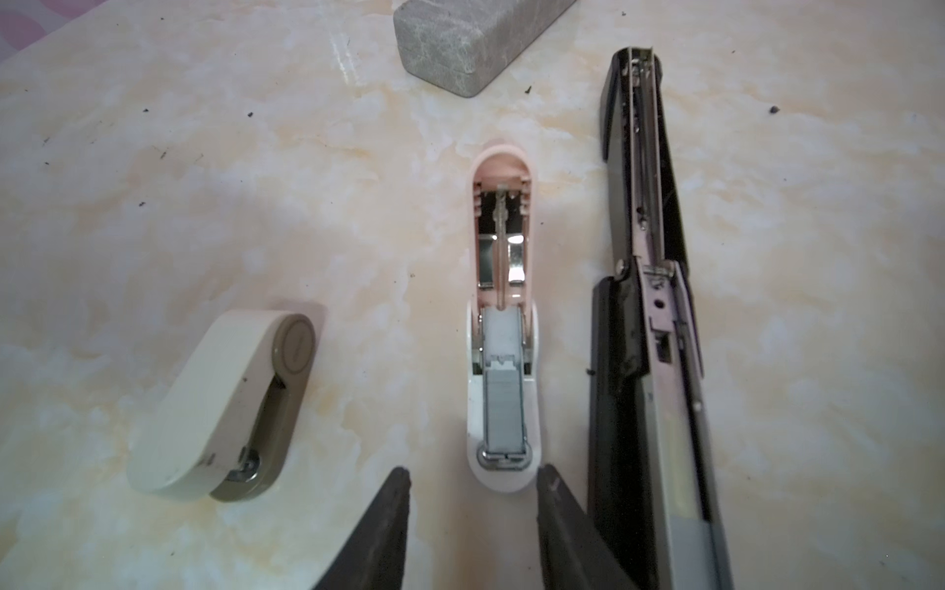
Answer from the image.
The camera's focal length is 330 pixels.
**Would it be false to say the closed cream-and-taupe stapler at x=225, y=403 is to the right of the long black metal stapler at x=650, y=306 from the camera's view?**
yes

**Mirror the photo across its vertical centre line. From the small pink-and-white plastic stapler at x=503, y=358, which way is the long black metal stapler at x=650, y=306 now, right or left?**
left

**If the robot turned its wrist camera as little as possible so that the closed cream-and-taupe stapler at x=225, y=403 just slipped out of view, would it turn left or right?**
right

